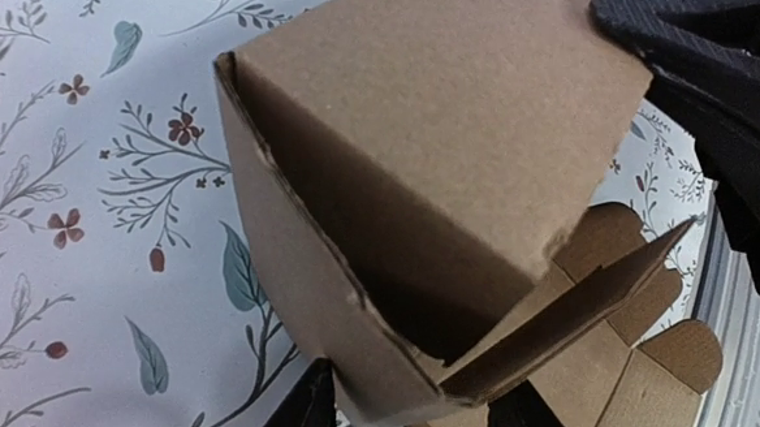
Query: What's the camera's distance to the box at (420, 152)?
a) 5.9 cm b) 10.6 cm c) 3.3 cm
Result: a
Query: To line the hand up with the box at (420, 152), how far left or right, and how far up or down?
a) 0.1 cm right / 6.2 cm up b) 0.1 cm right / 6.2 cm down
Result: a
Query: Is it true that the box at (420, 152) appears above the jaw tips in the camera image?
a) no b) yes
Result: b
